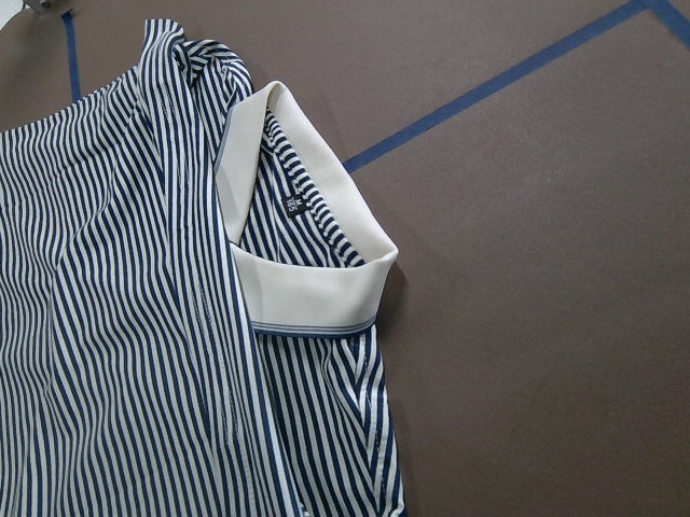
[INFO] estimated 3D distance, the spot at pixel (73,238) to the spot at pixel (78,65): 211 millimeters.
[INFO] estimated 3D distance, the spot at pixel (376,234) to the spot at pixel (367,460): 116 millimeters.
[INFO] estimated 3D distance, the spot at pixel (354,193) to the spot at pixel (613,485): 194 millimeters.
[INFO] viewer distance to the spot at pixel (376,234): 273 millimeters.
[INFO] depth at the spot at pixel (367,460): 241 millimeters.
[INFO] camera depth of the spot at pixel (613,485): 207 millimeters.
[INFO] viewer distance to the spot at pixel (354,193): 298 millimeters.
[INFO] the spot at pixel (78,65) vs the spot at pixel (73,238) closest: The spot at pixel (73,238).
